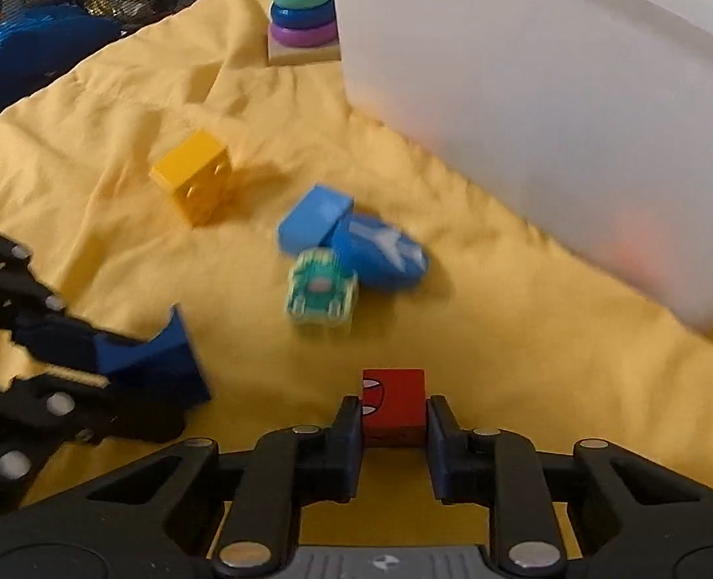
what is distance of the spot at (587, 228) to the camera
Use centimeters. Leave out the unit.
18.4

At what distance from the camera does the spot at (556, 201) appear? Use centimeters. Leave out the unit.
18.9

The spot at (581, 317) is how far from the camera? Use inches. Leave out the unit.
6.8

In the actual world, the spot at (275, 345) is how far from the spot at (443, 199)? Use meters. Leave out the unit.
0.101

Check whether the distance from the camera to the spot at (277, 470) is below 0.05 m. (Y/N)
N

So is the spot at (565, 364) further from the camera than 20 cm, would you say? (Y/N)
N

